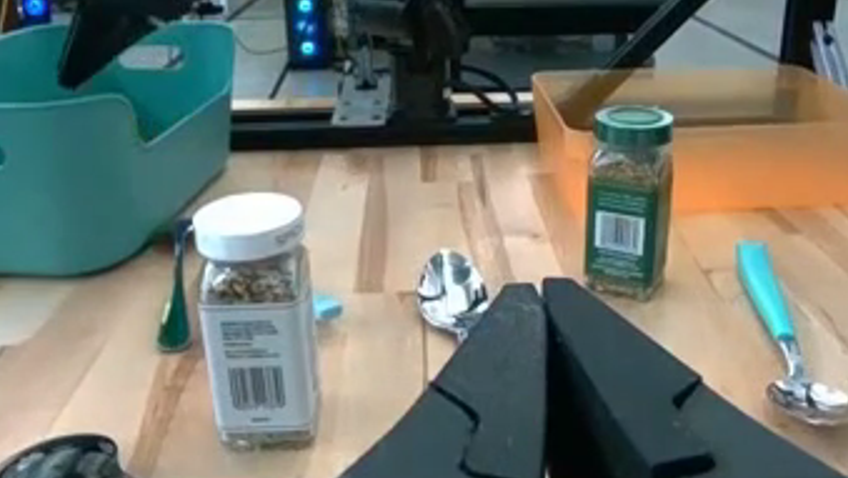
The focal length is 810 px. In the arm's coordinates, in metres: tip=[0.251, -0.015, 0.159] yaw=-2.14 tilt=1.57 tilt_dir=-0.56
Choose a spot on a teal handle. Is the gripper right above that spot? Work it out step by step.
Teal handle: at (756, 269)
Where the gripper would land: below the image
Error right in the image ≈ 0.161 m
Error up in the image ≈ 0.339 m
Image right, in the arm's axes = (cos(yaw), sin(yaw)) = (cos(-2.14), sin(-2.14)) = (-0.539, -0.842)
Image up, in the arm's axes = (-sin(yaw), cos(yaw)) = (0.842, -0.539)
Move = error right × image right + error up × image up = 0.161 × (-0.539, -0.842) + 0.339 × (0.842, -0.539) = (0.199, -0.318) m
New position = tip + move = (0.251, -0.015) + (0.199, -0.318) = (0.450, -0.333) m
Length of the move = √(0.199² + (-0.318)²) = 0.375 m
Lined up (within 0.02 m)? 0.375 ≥ 0.02, so no
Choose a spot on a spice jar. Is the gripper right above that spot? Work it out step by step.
Spice jar: at (261, 344)
Where the gripper would land: below the image
Error right in the image ≈ -0.098 m
Error up in the image ≈ 0.197 m
Image right, in the arm's axes = (cos(yaw), sin(yaw)) = (cos(-2.14), sin(-2.14)) = (-0.539, -0.842)
Image up, in the arm's axes = (-sin(yaw), cos(yaw)) = (0.842, -0.539)
Move = error right × image right + error up × image up = -0.098 × (-0.539, -0.842) + 0.197 × (0.842, -0.539) = (0.219, -0.024) m
New position = tip + move = (0.251, -0.015) + (0.219, -0.024) = (0.470, -0.039) m
Length of the move = √(0.219² + (-0.024)²) = 0.220 m
Lined up (within 0.02 m)? 0.220 ≥ 0.02, so no
